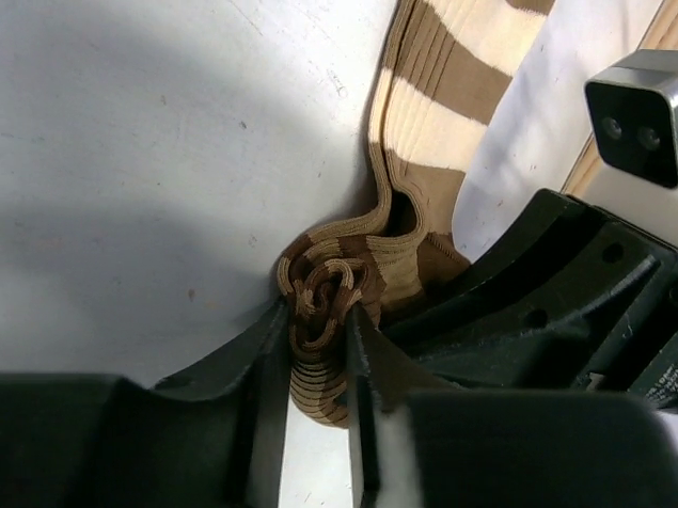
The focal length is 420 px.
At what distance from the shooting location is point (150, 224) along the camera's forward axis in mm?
105

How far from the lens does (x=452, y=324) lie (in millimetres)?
172

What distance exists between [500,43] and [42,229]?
0.566ft

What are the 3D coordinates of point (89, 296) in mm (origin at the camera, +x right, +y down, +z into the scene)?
(-61, 10, 102)

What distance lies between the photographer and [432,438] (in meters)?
0.032

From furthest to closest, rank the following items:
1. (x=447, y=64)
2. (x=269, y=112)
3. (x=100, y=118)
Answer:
(x=447, y=64), (x=269, y=112), (x=100, y=118)

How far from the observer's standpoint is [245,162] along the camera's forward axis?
0.383ft

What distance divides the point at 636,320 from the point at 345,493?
8.65 inches

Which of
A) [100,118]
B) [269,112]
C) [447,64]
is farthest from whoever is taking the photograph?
[447,64]

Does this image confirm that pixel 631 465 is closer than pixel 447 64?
Yes

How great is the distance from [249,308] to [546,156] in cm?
23.2

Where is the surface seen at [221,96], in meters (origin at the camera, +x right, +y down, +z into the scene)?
(-0.029, -0.039, 0.104)

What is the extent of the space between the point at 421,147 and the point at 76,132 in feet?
0.389

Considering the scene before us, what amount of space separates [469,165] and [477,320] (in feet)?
0.284

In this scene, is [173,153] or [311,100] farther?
[311,100]

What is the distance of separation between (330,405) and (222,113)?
11.1 centimetres

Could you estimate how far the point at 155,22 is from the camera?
0.284 feet

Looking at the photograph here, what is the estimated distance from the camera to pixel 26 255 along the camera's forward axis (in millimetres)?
88

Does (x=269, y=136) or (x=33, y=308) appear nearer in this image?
(x=33, y=308)

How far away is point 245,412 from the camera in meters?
0.071

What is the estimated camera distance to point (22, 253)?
3.45 inches

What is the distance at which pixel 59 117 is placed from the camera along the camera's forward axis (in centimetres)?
8.2

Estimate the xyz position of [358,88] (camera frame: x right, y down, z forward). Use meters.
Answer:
(0.006, -0.053, 0.134)
